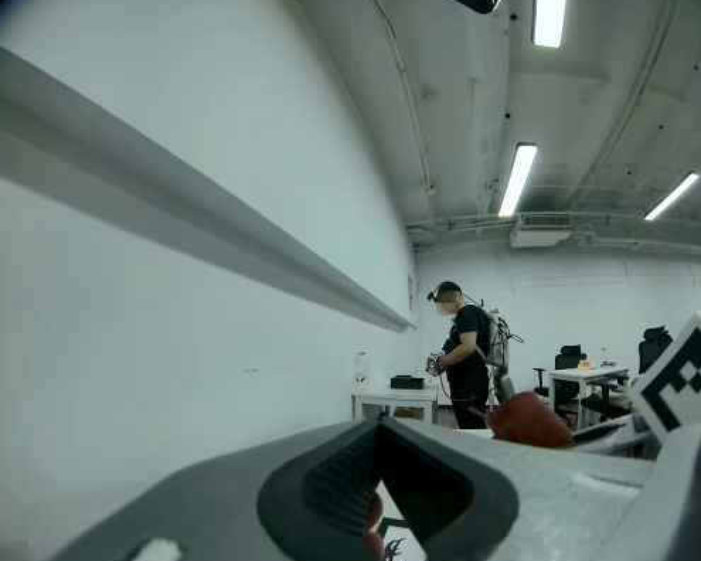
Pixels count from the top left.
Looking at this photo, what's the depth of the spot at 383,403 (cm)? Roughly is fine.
It's 124cm away.
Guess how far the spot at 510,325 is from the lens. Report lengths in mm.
That's 2868mm.
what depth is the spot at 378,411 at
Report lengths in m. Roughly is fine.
Maybe 1.71m.
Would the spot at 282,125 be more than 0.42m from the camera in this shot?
yes
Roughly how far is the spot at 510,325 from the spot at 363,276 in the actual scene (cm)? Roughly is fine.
Roughly 302cm.
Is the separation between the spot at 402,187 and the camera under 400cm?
yes
